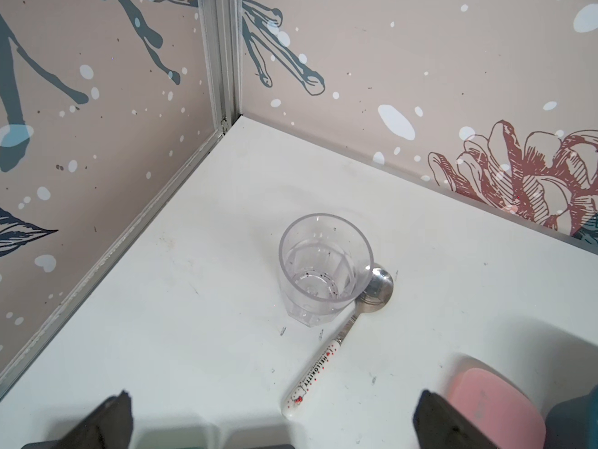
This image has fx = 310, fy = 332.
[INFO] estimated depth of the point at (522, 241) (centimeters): 42
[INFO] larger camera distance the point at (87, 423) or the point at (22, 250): point at (22, 250)
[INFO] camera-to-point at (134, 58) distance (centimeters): 33
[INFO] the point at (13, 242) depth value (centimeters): 27
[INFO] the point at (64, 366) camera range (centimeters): 27
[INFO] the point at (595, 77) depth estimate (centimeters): 36
